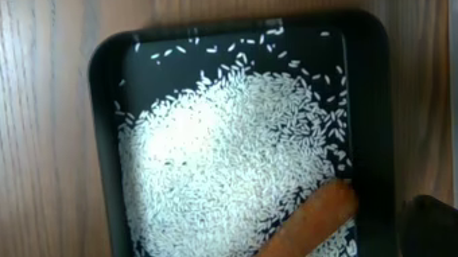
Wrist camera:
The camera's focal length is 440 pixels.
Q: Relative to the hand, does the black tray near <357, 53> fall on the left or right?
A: right
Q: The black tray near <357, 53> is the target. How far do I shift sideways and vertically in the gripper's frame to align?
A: 11.8 cm to the right, 5.4 cm down
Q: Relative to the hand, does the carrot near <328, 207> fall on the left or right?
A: right
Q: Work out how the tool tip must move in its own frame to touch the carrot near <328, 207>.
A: 9.6 cm to the right, 14.7 cm down, 15.6 cm forward
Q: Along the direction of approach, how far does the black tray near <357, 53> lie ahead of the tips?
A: 20.8 cm
